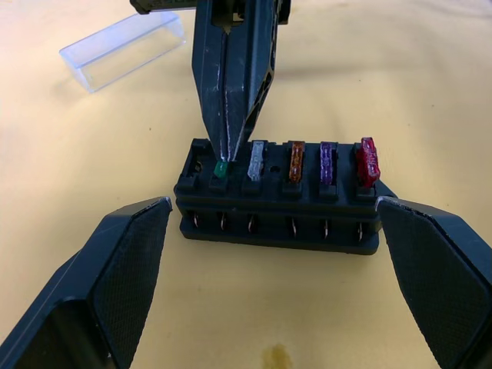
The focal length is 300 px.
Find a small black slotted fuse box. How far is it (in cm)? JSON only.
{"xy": [290, 195], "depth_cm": 12.9}
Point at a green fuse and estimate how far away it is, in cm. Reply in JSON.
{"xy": [221, 167], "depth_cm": 13.5}
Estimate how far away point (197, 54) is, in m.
0.123
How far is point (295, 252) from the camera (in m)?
0.145
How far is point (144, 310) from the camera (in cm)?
7.9
